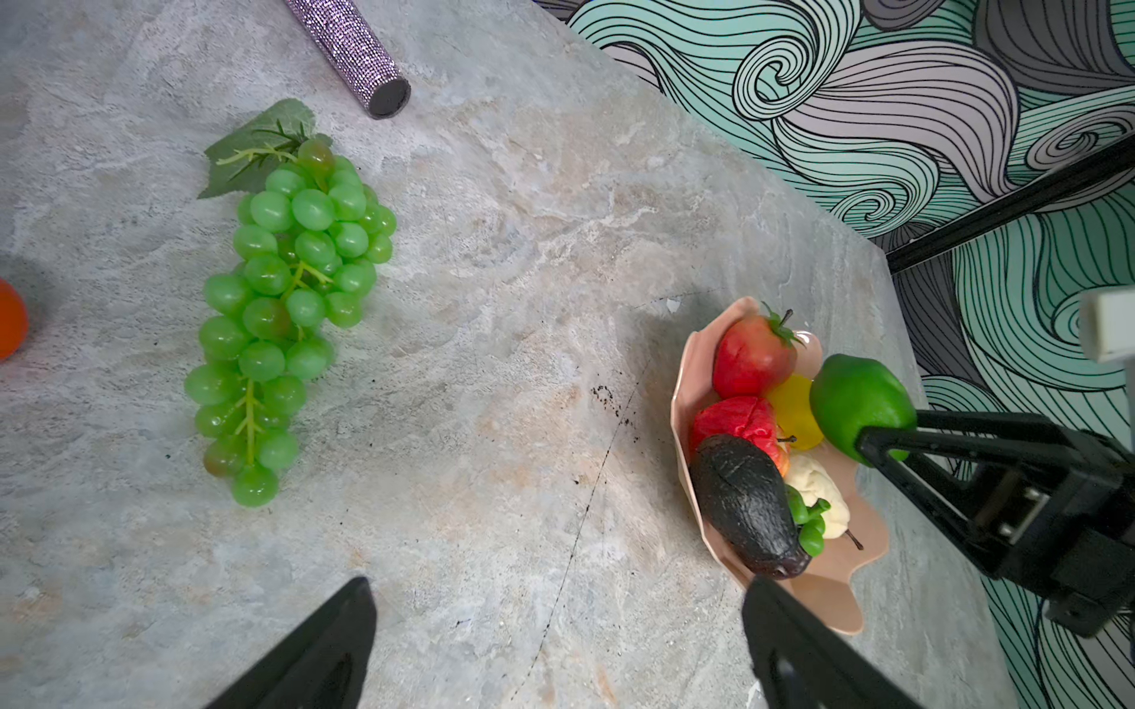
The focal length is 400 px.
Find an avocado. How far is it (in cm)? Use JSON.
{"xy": [735, 476], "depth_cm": 25.7}
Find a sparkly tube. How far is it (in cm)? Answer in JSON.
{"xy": [392, 90], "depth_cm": 28.8}
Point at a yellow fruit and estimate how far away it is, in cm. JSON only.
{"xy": [786, 397], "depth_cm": 34.4}
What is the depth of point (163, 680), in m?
0.17
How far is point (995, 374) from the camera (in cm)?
64.2
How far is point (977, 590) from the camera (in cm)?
53.8
